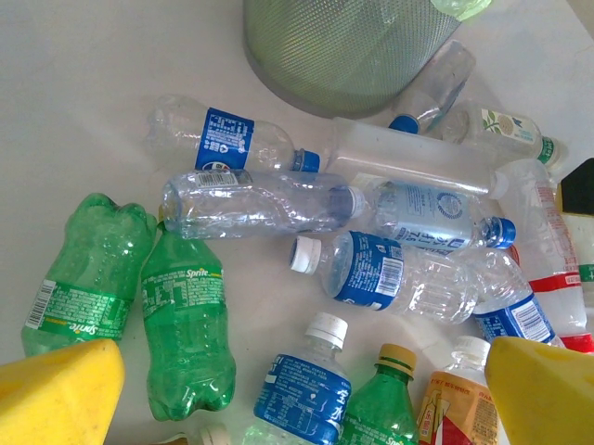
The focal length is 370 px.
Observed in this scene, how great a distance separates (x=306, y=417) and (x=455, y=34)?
21.74 inches

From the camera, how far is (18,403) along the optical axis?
0.063 metres

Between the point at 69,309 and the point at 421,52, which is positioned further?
the point at 421,52

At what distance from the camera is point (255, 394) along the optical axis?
0.966ft

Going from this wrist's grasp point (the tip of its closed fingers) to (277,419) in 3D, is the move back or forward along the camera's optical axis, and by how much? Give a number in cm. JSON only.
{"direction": "forward", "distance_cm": 14.8}

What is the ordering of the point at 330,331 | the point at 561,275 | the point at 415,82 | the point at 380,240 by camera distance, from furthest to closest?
the point at 415,82 → the point at 561,275 → the point at 380,240 → the point at 330,331

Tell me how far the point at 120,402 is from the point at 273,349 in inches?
4.81

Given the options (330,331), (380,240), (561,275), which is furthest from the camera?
(561,275)

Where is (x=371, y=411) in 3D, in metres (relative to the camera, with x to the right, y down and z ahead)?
(0.054, 0.138, 0.264)

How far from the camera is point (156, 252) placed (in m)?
0.275

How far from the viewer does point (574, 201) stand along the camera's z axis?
1.205 feet

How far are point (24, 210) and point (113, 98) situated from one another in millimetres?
136

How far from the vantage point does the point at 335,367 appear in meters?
0.266

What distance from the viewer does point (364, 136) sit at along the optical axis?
0.360 m

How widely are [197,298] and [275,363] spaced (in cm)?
7.5

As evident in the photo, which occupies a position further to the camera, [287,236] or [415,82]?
[415,82]

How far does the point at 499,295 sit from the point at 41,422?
345 millimetres

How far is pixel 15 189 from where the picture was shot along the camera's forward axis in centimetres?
30.8

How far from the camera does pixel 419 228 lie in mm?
329

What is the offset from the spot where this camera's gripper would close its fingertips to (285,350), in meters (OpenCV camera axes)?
(-0.012, 0.076, 0.219)

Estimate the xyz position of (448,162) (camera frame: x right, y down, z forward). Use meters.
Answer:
(0.153, -0.060, 0.369)

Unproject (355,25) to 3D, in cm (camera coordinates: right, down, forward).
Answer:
(4.7, -16.0, 29.5)

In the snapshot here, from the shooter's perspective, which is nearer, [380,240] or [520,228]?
[380,240]

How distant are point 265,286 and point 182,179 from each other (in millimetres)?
127

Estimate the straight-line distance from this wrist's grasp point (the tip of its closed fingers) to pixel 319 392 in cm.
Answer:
17.5

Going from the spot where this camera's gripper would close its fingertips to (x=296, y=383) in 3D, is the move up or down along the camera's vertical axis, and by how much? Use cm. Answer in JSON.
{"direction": "down", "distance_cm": 7.6}

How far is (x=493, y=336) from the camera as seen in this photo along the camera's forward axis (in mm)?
334
